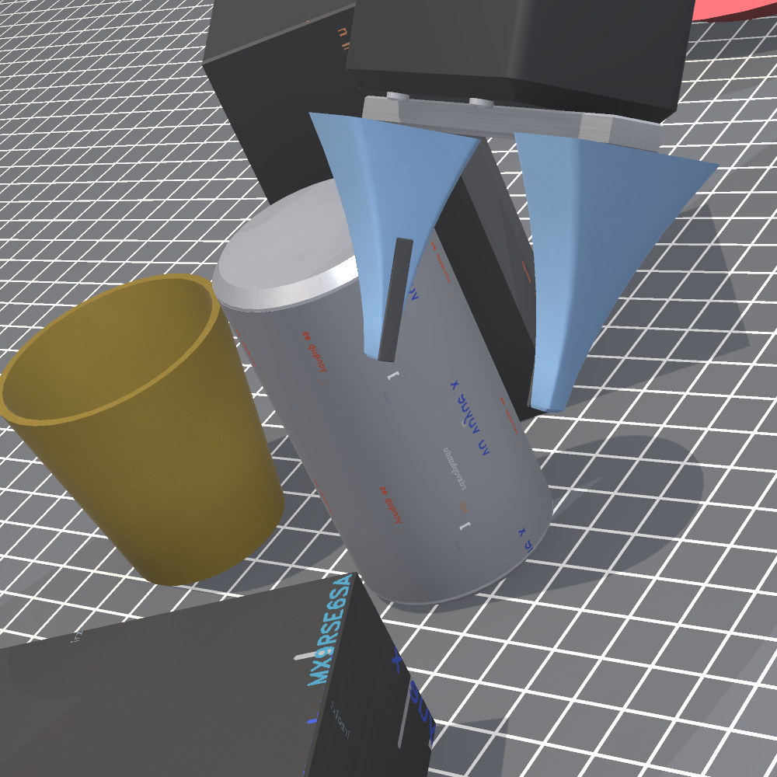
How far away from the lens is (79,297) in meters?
0.899

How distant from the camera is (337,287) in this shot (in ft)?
1.801

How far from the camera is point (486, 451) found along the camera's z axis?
59.0 centimetres

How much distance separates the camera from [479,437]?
588mm

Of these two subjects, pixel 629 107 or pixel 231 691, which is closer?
pixel 629 107

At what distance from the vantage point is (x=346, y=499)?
0.594m

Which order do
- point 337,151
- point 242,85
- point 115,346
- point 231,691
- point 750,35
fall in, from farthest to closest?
point 750,35
point 115,346
point 242,85
point 231,691
point 337,151

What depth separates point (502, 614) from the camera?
0.598 meters

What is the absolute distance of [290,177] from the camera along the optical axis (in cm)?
62.8

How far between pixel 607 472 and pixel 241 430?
122 millimetres

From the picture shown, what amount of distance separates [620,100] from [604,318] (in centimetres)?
4.4

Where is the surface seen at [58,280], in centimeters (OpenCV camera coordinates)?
(-15.3, -5.0, 92.4)

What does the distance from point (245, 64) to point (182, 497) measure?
144 mm

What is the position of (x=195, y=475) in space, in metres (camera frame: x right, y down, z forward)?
(-0.063, 0.028, 0.650)

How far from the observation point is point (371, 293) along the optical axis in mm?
459

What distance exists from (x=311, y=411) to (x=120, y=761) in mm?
119

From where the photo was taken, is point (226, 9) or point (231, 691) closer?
point (231, 691)

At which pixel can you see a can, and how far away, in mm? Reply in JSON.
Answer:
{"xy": [385, 430], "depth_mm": 573}
